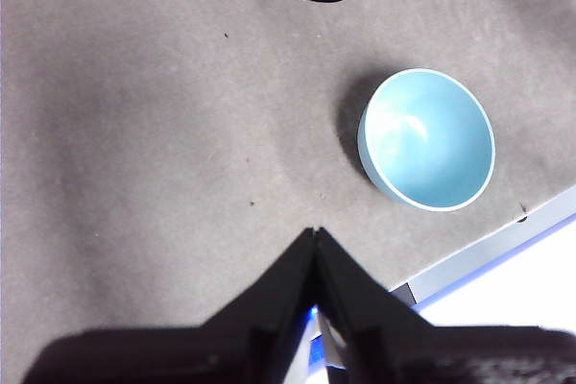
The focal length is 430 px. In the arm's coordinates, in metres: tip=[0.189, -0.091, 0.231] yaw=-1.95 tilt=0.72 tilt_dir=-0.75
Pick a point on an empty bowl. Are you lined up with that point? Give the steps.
Empty bowl: at (427, 139)
Going straight down, the gripper lands at: (228, 279)
Offset right in the image ≈ 0.177 m
Offset up in the image ≈ 0.124 m
Image right, in the arm's axes = (cos(yaw), sin(yaw)) = (cos(-1.95), sin(-1.95)) = (-0.370, -0.929)
Image up, in the arm's axes = (-sin(yaw), cos(yaw)) = (0.929, -0.370)
Move = offset right * image right + offset up * image up = 0.177 * (-0.370, -0.929) + 0.124 * (0.929, -0.370) = (0.050, -0.210) m
New position = tip + move = (0.189, -0.091) + (0.050, -0.210) = (0.239, -0.301) m
Distance to move = sqrt(0.050^2 + (-0.210)^2) = 0.216 m
Lined up (within 0.02 m)? 0.216 >= 0.02, so no
